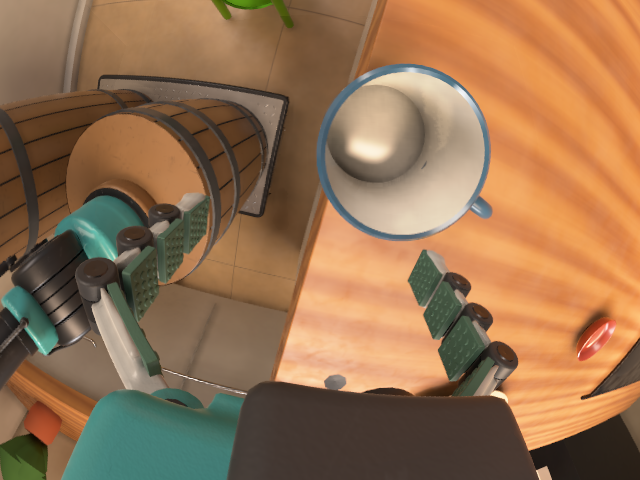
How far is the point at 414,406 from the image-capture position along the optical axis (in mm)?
24

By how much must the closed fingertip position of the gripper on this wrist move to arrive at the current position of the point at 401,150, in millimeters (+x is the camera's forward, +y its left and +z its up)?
(62, -67, 71)

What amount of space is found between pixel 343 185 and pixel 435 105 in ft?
0.263

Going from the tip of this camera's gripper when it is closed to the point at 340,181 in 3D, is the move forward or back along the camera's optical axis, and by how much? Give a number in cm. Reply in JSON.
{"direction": "forward", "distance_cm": 3.0}

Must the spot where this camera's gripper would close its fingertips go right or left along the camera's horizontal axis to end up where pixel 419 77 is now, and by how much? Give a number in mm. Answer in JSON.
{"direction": "right", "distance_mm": 52}

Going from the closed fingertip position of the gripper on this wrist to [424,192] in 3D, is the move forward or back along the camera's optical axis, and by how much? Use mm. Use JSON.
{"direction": "forward", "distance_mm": 30}

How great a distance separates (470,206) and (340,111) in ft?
0.388

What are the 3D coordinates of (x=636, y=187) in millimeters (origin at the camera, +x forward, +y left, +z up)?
(215, -438, 73)

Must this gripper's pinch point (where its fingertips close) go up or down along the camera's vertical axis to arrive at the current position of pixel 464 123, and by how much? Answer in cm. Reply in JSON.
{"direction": "up", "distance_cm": 6.4}

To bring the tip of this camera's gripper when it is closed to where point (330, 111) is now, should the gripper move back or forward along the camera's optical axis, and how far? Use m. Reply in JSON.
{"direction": "back", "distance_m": 0.032}

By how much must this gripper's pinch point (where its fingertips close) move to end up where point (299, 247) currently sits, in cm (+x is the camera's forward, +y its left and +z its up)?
(118.9, 9.3, -3.5)

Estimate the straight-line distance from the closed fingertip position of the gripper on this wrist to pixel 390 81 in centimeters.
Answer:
11.1

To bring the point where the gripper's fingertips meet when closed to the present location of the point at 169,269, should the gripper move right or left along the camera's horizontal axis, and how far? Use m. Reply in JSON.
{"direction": "left", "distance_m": 0.058}

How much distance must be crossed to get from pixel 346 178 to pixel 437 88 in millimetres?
95

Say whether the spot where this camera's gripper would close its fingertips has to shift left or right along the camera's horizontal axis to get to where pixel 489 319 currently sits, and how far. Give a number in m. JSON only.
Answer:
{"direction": "right", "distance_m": 0.074}

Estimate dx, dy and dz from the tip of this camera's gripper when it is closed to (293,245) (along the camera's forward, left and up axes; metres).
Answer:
(1.184, 0.121, -0.025)

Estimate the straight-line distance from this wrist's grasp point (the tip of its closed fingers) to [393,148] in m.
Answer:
0.112

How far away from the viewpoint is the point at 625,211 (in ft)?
0.765

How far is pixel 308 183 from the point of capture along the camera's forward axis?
119.4 cm

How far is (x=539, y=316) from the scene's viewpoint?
0.311 metres
